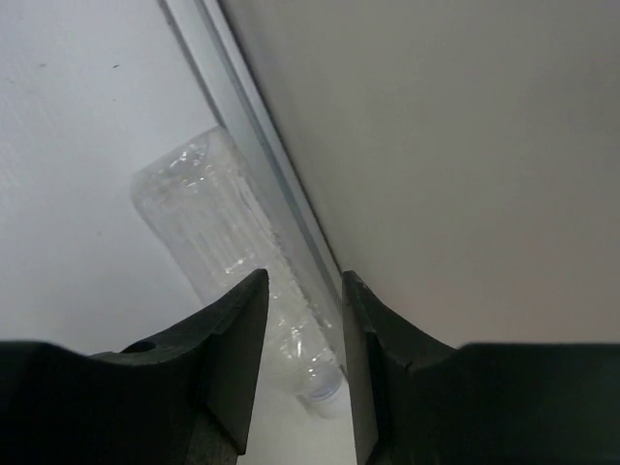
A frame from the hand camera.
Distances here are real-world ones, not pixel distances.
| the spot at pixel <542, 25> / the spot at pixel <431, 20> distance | 0.051 m |
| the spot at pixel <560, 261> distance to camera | 0.201 m |
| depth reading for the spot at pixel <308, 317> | 0.305 m |
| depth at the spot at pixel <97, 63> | 0.220 m |
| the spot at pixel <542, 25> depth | 0.156 m |
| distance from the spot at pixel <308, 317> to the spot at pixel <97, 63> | 0.224 m |
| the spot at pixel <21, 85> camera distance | 0.197 m |
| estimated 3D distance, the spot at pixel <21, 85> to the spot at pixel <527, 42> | 0.249 m |
